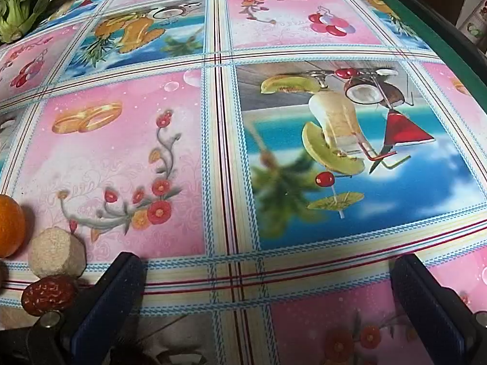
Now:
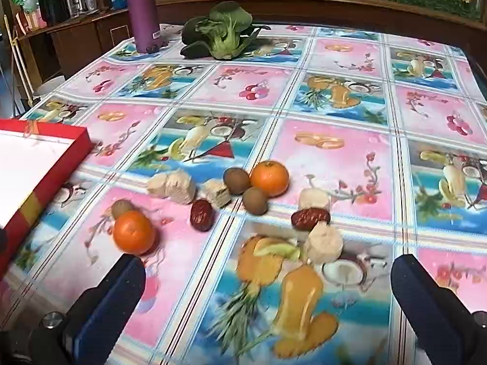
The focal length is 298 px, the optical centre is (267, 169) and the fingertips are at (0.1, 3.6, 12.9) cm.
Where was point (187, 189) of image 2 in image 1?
out of view
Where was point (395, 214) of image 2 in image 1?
[211, 235]
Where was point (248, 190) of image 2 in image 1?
out of view
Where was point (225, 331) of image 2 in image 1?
out of view
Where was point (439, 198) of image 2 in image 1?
[307, 168]
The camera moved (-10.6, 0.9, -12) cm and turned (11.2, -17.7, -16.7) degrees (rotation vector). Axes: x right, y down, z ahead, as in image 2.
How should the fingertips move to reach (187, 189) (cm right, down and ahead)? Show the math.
Match in image 1: out of view, so can't triangulate
Estimated depth ≈ 23.7 cm
Right of the camera ≈ -6.6 cm
Down from the camera ≈ 1.7 cm
From the fingertips = (right, down, depth) - fingertips = (-6.6, 1.7, 23.7) - (0.1, 3.6, 12.9) = (-6.7, -1.9, 10.8) cm
Is that point where the fingertips would close? no
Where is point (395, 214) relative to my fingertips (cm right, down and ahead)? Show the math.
Match in image 1: (211, 235)
Lens distortion: too large to triangulate
Estimated depth ≈ 23.4 cm
Right of the camera ≈ 10.8 cm
Down from the camera ≈ 3.9 cm
From the fingertips = (right, down, depth) - fingertips = (10.8, 3.9, 23.4) - (0.1, 3.6, 12.9) = (10.7, 0.3, 10.5) cm
Is that point where the fingertips would close? no
